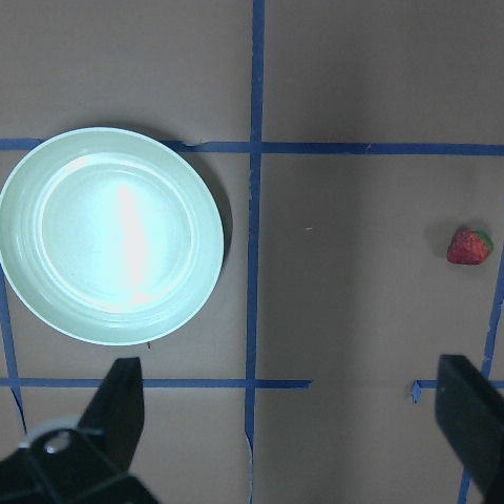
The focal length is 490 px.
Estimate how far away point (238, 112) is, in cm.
42.2
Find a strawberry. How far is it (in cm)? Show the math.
Pixel: (471, 246)
Opposite edges: (470, 230), (470, 264)
Span in pixels = 264 − 230 = 34 px
Real span ≈ 3.0 cm
Depth = focal length × real span / span in pixels = 490 × 3.0 / 34 = 43.2 cm
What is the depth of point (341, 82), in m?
0.416
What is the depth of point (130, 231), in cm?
44.6
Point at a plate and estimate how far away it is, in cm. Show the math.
Pixel: (110, 233)
Opposite edges: (109, 128), (109, 343)
Span in pixels = 343 − 128 = 215 px
Real span ≈ 19.7 cm
Depth = focal length × real span / span in pixels = 490 × 19.7 / 215 = 44.9 cm
